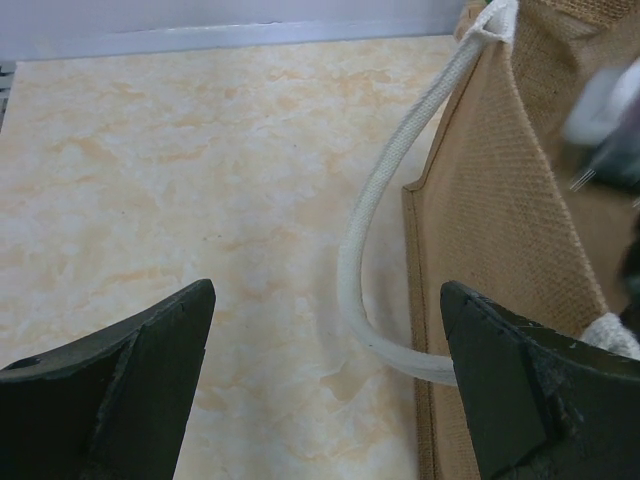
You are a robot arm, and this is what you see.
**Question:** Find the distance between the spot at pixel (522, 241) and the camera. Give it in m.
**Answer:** approx. 0.153 meters

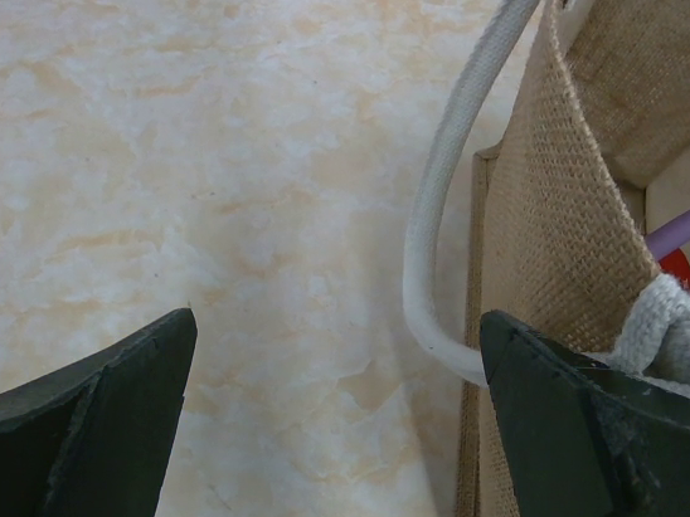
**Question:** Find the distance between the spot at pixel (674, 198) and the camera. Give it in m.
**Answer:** approx. 0.349 meters

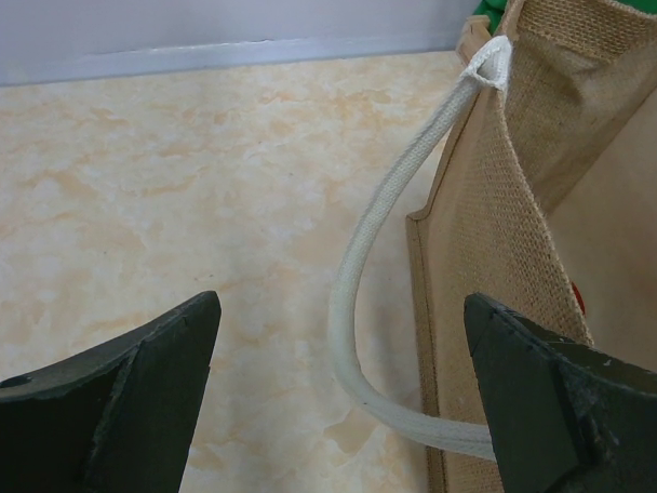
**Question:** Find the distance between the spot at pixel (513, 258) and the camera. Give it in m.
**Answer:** approx. 0.166 meters

